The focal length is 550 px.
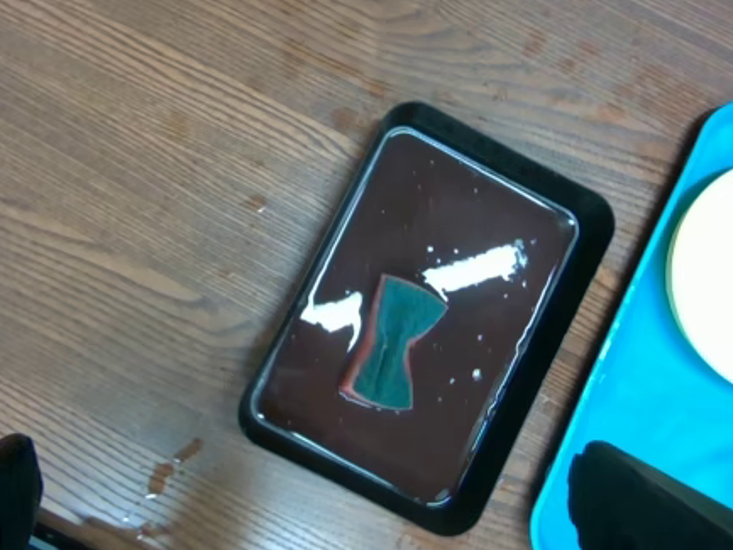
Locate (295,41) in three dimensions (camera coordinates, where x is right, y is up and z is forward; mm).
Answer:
(-57, 186, 432)

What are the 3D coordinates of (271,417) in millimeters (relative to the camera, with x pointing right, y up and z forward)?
(-72, -107, 408)

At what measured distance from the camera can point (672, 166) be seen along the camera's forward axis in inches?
18.66

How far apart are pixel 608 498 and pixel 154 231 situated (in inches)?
14.99

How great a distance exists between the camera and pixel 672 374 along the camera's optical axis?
0.460m

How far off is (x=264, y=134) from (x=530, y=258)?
0.752ft

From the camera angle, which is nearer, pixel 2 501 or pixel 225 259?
pixel 2 501

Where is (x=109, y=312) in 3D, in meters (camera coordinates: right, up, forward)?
(-0.195, -0.028, 0.398)

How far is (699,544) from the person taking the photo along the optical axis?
0.232ft

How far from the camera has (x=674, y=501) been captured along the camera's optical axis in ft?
0.249

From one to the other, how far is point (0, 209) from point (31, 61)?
0.118 metres

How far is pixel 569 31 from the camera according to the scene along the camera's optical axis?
1.534ft

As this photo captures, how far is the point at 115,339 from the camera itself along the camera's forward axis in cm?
39.7

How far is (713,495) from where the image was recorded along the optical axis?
0.458 metres

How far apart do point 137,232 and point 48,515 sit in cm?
22.1

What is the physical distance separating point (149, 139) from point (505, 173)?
27.7 cm

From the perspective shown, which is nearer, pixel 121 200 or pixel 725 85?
pixel 121 200

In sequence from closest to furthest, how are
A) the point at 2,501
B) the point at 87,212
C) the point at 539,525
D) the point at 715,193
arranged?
the point at 2,501 < the point at 87,212 < the point at 539,525 < the point at 715,193

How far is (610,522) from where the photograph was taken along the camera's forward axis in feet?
0.292

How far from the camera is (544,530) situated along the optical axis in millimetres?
435

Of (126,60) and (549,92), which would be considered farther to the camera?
(549,92)

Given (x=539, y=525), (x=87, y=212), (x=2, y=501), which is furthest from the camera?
(x=539, y=525)

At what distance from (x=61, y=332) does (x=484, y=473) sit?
333mm
